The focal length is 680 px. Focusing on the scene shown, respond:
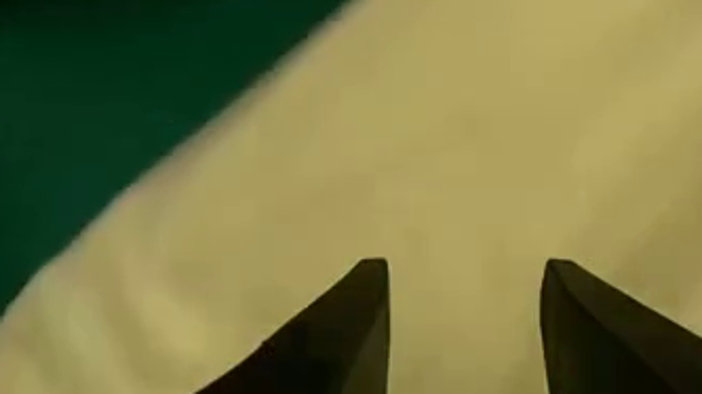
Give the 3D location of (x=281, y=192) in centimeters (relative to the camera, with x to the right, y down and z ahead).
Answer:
(-1.9, -0.1, 19.1)

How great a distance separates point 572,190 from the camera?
171 mm

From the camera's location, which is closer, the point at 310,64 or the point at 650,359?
the point at 650,359

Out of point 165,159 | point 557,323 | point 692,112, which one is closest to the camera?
point 557,323

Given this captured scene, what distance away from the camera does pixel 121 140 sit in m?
0.204

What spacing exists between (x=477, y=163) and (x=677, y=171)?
0.049 meters

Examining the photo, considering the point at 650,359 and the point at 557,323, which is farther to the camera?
the point at 557,323

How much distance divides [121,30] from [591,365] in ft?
0.572

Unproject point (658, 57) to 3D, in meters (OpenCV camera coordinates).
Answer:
(0.077, -0.035, 0.166)

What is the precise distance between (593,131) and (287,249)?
0.285 ft

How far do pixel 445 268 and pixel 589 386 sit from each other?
9.8 centimetres

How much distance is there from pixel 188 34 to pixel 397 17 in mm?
62

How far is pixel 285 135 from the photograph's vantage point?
0.191 metres

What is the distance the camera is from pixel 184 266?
0.196m

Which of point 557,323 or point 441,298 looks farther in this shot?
point 441,298

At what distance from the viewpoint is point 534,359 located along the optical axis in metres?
0.172

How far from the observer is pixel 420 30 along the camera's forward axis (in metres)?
0.183

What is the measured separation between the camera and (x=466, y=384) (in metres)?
0.176

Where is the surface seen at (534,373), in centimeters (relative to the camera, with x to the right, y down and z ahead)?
(4.7, 4.5, 17.2)

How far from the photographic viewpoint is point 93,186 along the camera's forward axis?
0.673 ft

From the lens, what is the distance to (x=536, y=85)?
0.175 metres

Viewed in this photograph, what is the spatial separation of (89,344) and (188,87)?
7.9cm

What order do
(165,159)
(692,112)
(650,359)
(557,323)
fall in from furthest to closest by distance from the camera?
(165,159)
(692,112)
(557,323)
(650,359)
